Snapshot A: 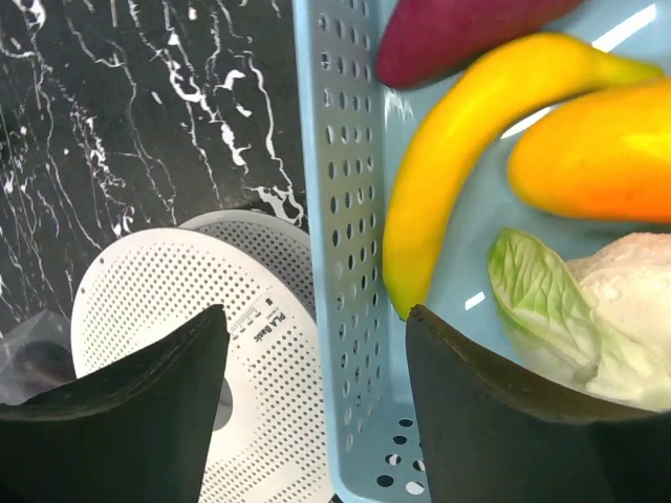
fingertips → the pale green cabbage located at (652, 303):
11.4 centimeters
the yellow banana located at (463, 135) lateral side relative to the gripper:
right
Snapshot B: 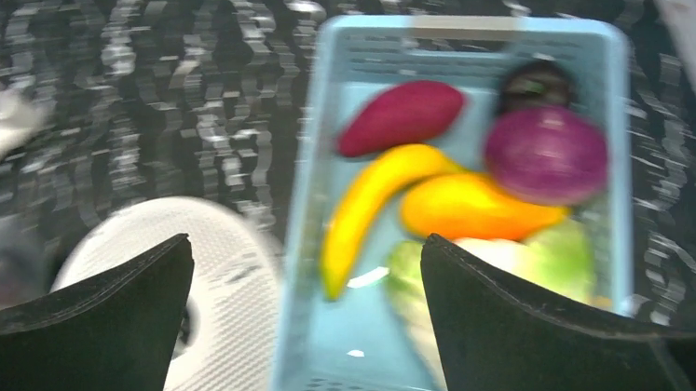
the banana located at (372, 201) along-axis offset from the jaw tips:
12.4 centimeters
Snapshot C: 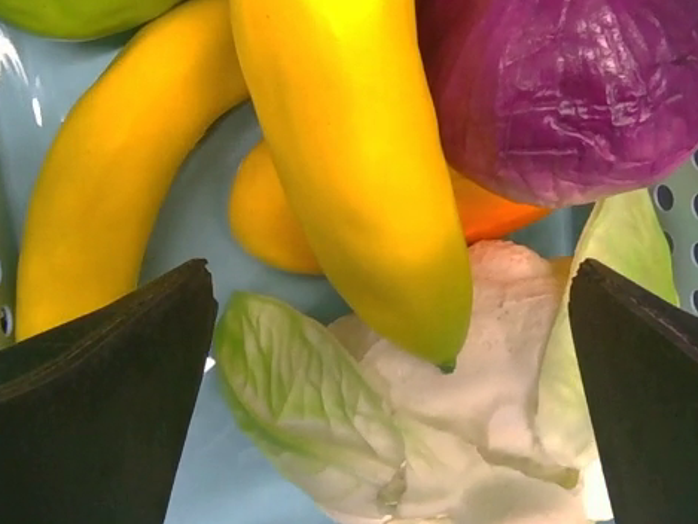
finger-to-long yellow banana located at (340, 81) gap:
5.1 centimeters
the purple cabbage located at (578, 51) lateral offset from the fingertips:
right: 3.7 centimeters
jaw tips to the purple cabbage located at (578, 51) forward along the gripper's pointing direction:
2.0 centimeters
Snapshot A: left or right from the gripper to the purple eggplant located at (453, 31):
right
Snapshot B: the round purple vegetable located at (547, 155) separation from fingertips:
17.6 centimeters
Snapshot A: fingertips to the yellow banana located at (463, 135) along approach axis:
9.0 centimeters
